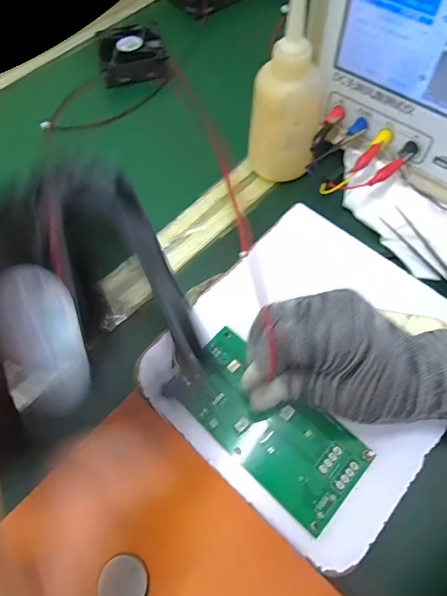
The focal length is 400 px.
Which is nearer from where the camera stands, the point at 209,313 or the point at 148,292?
the point at 209,313

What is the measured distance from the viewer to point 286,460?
262 millimetres

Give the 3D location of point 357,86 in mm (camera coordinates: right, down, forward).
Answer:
(117, -184, 349)

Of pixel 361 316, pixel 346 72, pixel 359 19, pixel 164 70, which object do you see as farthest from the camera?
pixel 164 70

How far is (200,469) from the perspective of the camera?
10.38 inches

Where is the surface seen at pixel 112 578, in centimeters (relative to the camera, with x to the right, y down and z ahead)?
(-6.3, 15.9, 22.7)

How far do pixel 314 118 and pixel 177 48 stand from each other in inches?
10.98

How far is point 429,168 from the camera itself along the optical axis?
1.163 feet

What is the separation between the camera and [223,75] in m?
0.545

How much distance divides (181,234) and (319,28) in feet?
0.675

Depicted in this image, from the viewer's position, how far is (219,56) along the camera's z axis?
21.27 inches

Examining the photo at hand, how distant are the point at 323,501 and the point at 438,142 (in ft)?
0.961

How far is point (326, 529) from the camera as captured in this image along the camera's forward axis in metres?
0.250

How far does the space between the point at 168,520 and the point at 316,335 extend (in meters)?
0.146

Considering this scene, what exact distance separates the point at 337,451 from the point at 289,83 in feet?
0.913

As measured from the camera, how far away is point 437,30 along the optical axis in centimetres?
28.1

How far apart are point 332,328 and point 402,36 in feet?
0.783

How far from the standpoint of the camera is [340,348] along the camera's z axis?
0.214 metres

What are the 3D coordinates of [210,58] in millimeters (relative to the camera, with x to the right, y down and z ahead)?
(-17, -320, 537)

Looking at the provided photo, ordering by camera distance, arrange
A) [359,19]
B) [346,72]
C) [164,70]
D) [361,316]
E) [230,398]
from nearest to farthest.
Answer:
[361,316] → [230,398] → [359,19] → [346,72] → [164,70]

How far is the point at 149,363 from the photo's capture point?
0.297m

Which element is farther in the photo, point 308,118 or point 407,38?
point 308,118

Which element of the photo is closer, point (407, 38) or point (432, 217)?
point (407, 38)
